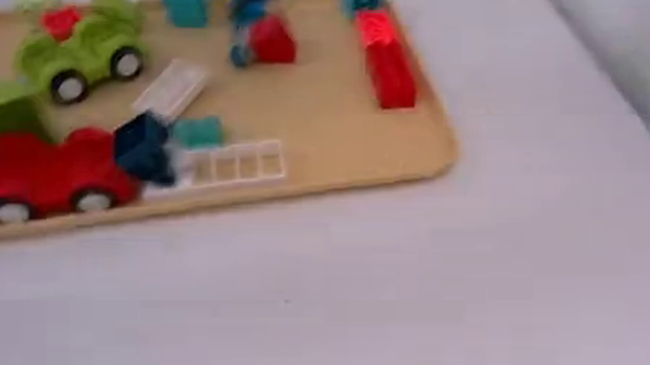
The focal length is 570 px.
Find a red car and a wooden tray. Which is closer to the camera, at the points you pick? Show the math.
Red car: at (54, 173), depth ≈ 36.1 cm
Wooden tray: at (338, 165), depth ≈ 43.0 cm
Compare the depths: 36.1 < 43.0
Closer to the camera: red car
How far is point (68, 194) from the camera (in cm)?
36.1
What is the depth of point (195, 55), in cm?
50.0
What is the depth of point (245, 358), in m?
0.334
